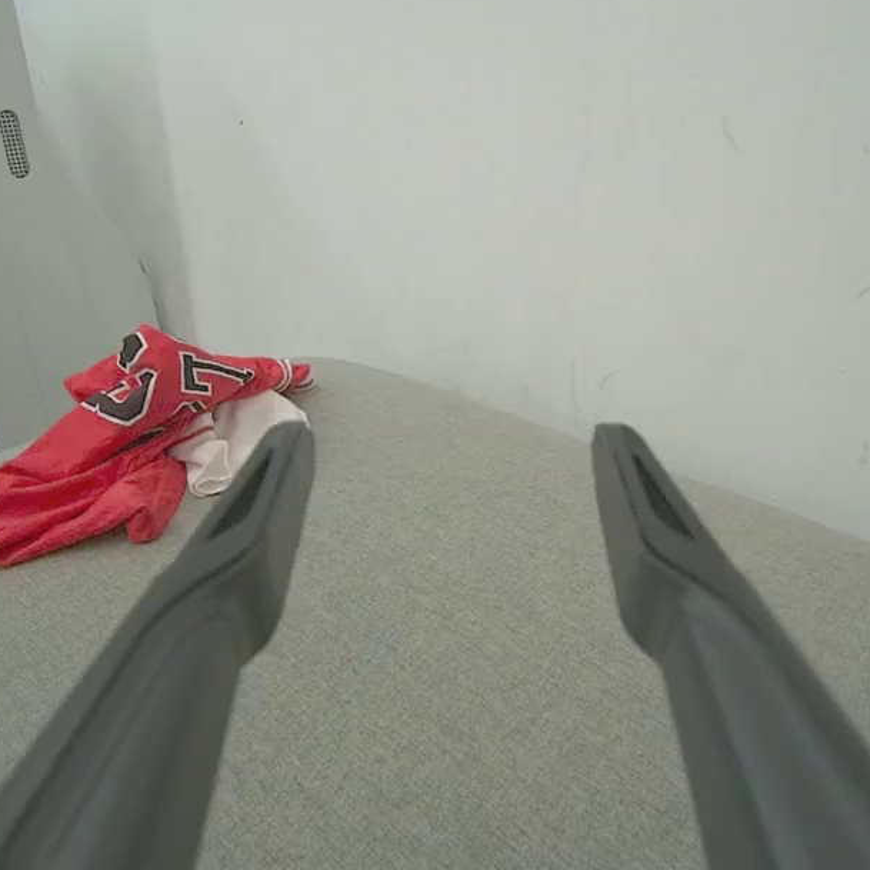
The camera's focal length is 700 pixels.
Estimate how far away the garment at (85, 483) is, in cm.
41.1
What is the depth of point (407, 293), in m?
0.827
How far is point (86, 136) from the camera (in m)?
1.228
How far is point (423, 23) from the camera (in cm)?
69.4
